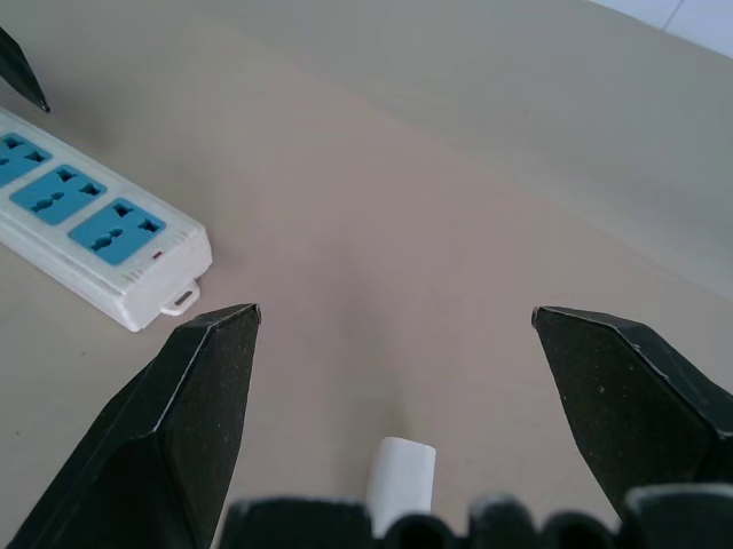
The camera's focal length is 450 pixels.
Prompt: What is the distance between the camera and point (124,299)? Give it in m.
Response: 0.21 meters

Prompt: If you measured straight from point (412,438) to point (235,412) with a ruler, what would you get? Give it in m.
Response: 0.14 meters

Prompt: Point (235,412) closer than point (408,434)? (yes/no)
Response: yes

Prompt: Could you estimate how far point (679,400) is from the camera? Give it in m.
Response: 0.06 meters

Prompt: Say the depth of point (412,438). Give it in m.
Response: 0.20 meters

